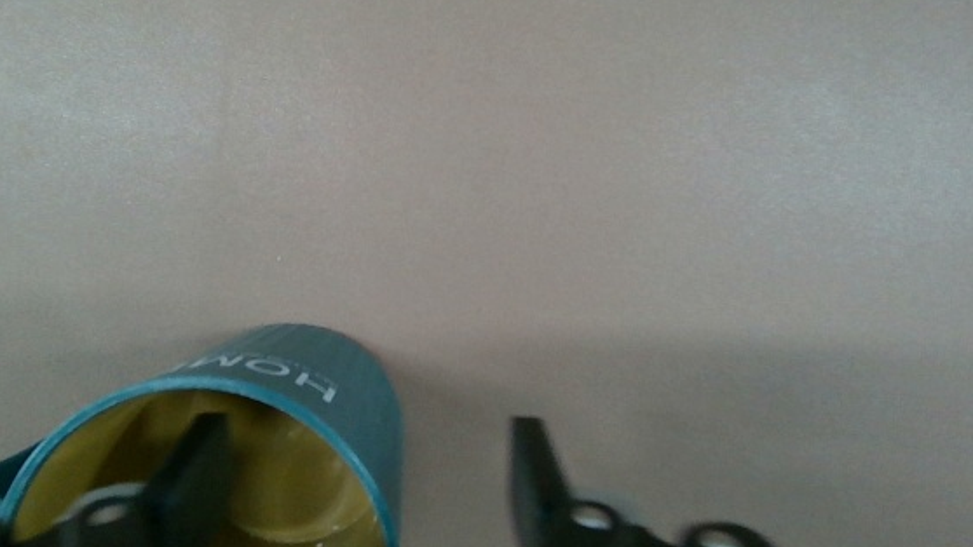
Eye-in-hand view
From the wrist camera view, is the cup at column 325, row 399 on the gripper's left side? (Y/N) Y
